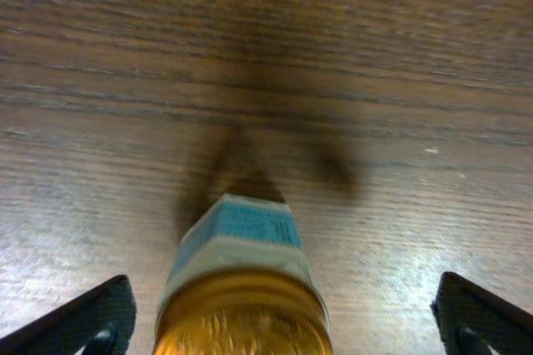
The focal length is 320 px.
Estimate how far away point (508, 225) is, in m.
0.126
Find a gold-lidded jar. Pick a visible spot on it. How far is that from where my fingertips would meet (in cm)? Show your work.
Where the fingertips would meet: pixel (284, 291), depth ≈ 9.5 cm
Gold-lidded jar: pixel (246, 311), depth ≈ 6.3 cm
Forward = object depth − fingertip depth = 6.3 − 9.5 = -3.2 cm
Right of the fingertips ≈ -0.7 cm
Down from the fingertips ≈ -0.8 cm
Total distance = √(forward² + right² + down²) = √((-3.2)² + (-0.7)² + (-0.8)²) = 3.4 cm
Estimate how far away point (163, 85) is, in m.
0.096
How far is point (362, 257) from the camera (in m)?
0.123
